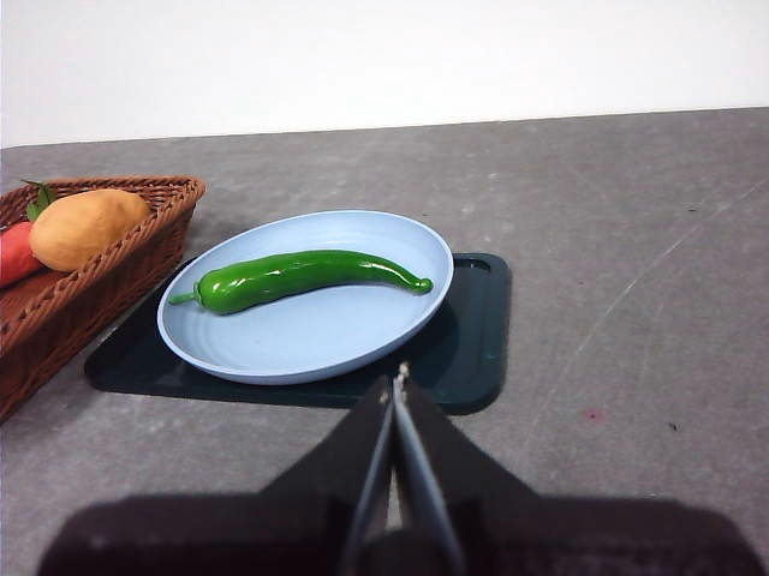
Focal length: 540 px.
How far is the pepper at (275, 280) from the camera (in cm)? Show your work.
True size ≈ 14.5 cm
Edges: (194, 289), (403, 268)
Size in pixels = √((403 - 194)² + (289 - 268)²) = 210 px
Distance from the camera = focal length · true size / size in pixels = 540 · 14.5 / 210 = 37.3 cm
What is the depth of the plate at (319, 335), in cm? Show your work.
True size ≈ 19.0 cm
Edges: (159, 327), (452, 269)
Size in pixels = √((452 - 159)² + (327 - 269)²) = 299 px
Distance from the camera = focal length · true size / size in pixels = 540 · 19.0 / 299 = 34.3 cm
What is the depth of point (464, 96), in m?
0.709
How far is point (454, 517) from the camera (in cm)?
7.0
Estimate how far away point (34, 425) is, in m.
0.318
